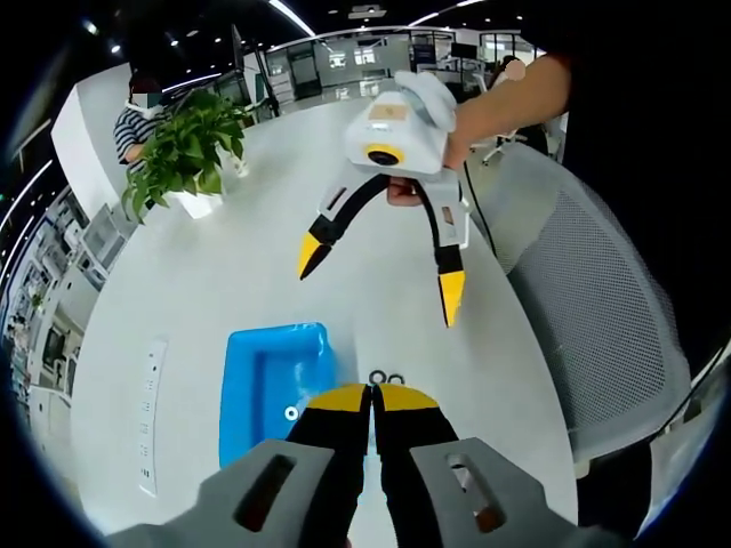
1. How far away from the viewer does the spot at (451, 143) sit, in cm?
19.2
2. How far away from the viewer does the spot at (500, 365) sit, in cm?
23.2
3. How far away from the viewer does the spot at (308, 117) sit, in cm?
112.5
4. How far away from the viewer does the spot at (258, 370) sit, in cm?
26.2
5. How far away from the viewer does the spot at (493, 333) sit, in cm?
25.8
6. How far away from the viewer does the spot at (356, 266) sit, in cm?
35.5
